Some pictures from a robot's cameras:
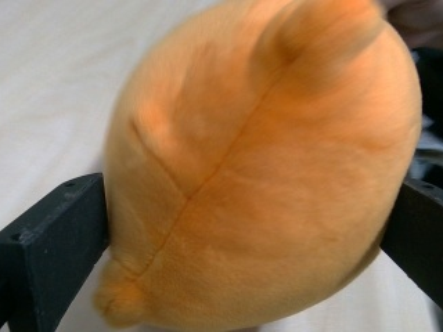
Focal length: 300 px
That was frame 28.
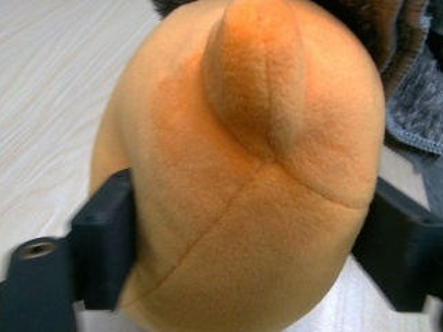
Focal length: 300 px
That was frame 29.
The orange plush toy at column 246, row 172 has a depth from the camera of 2.5 in.
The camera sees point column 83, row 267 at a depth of 2.6 in.
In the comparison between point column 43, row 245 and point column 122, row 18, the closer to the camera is point column 43, row 245.
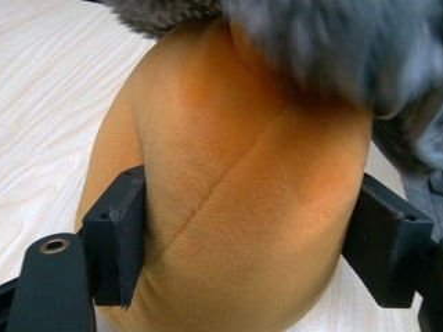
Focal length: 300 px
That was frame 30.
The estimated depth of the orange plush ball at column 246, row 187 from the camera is 2.8 in.
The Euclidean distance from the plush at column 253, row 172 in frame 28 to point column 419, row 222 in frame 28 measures 1.8 in.
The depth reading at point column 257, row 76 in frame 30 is 2.9 in.
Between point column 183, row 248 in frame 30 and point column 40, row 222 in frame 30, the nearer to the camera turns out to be point column 183, row 248 in frame 30.
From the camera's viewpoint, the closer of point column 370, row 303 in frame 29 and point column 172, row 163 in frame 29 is point column 172, row 163 in frame 29.
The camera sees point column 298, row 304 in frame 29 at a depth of 3.0 in.
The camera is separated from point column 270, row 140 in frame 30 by 2.8 in.
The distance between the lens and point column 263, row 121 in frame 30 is 2.8 in.
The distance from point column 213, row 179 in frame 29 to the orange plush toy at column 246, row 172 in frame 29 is 0.3 in.
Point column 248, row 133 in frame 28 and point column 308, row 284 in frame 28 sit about 1.6 in from each other.
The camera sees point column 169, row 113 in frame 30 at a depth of 3.1 in.
